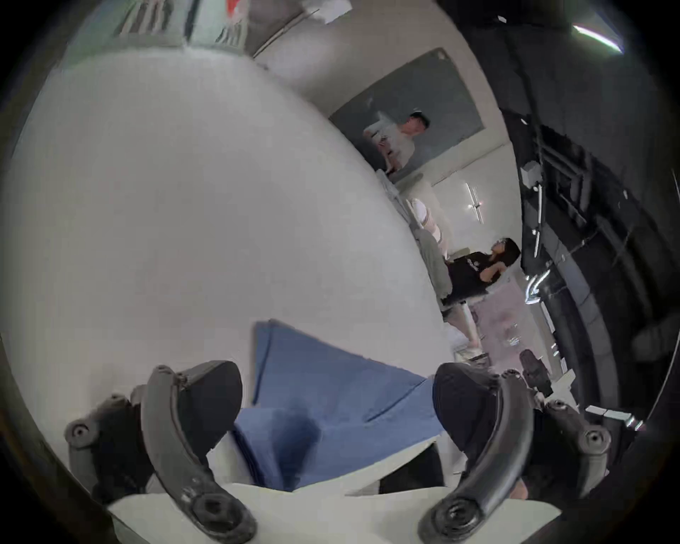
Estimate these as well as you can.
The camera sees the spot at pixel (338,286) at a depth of 0.27 metres.
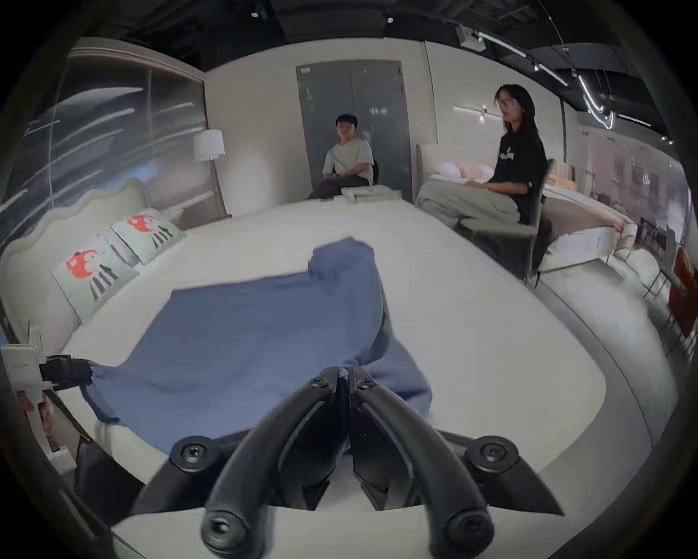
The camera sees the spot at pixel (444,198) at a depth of 0.94 metres.
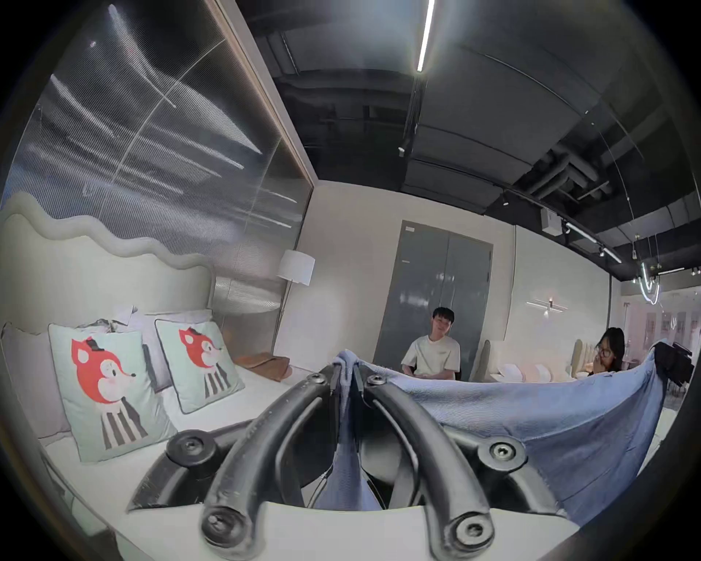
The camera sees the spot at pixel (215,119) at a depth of 0.90 metres.
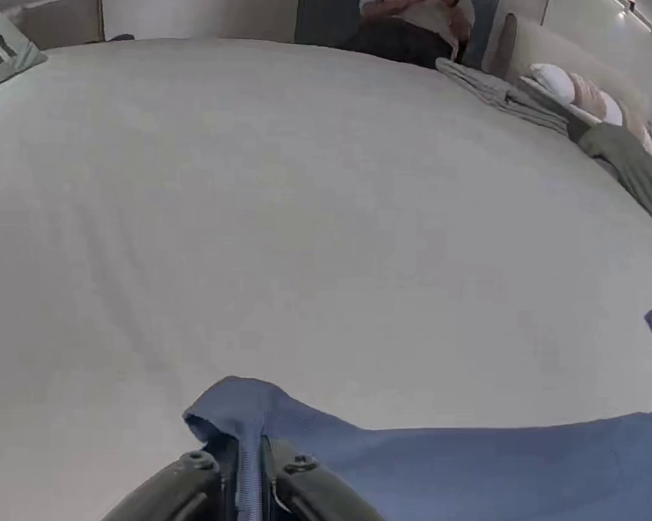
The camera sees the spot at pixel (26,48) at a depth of 0.57 metres.
